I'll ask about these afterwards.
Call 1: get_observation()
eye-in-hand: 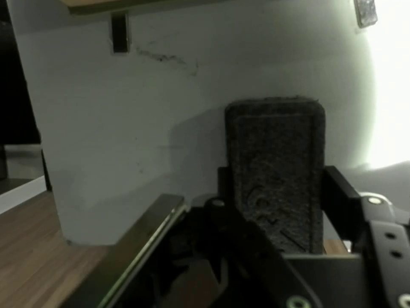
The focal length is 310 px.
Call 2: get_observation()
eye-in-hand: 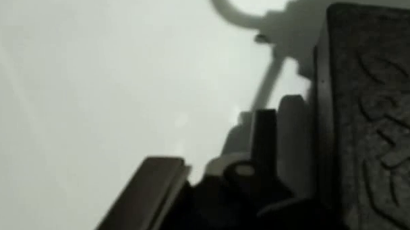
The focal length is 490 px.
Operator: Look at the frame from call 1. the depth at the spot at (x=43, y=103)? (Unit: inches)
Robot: roughly 8.8 in
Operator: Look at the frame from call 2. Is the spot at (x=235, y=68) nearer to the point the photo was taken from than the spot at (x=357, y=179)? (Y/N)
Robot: N
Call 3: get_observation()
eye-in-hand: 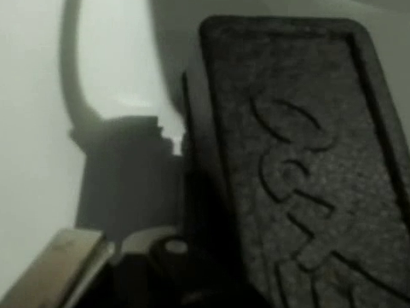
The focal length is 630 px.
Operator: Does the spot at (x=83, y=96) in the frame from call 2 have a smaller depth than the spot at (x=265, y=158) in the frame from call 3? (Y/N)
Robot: N
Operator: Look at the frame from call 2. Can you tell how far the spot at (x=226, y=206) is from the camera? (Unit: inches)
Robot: roughly 4.6 in
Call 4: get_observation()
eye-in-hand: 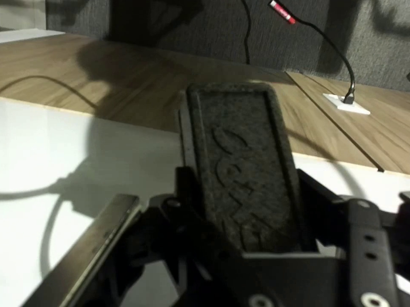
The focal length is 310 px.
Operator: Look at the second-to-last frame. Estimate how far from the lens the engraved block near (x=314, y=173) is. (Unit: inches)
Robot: roughly 5.6 in
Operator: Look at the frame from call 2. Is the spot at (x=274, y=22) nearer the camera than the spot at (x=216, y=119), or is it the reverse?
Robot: the spot at (x=216, y=119)
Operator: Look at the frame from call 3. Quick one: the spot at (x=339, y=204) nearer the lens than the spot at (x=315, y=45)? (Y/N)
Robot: Y
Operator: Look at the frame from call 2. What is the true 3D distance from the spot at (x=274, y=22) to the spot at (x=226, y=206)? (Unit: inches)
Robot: roughly 5.7 in
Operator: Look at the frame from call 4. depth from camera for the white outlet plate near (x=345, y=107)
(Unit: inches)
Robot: roughly 33.9 in
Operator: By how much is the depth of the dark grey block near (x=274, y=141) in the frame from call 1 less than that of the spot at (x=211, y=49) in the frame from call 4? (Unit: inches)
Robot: 45.0 in
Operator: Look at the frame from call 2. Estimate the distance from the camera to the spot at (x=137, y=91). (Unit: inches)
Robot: roughly 8.5 in
